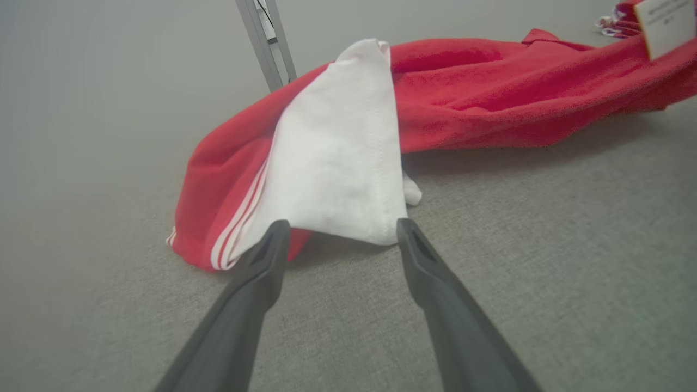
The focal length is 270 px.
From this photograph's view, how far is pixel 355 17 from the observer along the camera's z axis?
0.59 meters

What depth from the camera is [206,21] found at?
50.2cm

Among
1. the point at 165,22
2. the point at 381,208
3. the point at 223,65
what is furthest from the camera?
the point at 223,65

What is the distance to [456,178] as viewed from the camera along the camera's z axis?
0.18 meters

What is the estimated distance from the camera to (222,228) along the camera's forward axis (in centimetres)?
16.8

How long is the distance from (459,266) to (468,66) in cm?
15.0

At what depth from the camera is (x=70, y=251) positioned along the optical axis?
21.5cm

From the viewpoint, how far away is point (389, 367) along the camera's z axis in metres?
0.12

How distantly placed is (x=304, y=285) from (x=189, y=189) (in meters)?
0.09

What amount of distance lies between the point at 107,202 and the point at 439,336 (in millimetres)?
333

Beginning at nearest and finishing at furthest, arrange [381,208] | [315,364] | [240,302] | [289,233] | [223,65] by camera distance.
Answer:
[240,302] → [289,233] → [315,364] → [381,208] → [223,65]

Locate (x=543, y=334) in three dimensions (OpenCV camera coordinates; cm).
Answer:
(8.7, 6.3, 11.6)

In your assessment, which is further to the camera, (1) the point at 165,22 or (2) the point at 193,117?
(2) the point at 193,117

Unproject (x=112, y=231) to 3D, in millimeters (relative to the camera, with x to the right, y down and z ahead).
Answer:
(-198, 32, 223)

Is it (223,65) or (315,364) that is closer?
(315,364)

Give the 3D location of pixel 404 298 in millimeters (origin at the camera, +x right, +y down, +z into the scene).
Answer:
(29, 53, 135)

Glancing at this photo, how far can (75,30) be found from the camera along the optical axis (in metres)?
0.44

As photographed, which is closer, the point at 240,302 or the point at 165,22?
the point at 240,302

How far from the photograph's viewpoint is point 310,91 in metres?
0.16

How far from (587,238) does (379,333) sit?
0.401ft

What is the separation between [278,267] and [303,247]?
7.7 cm

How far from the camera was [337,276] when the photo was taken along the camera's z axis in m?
0.15

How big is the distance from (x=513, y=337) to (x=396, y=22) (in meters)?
0.69
